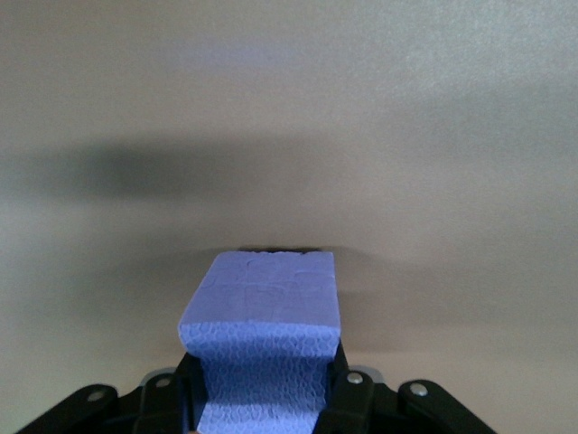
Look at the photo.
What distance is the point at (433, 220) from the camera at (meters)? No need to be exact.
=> 0.18 meters
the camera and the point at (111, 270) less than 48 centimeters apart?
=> yes
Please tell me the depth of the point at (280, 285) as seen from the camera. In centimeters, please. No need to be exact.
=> 14 centimeters
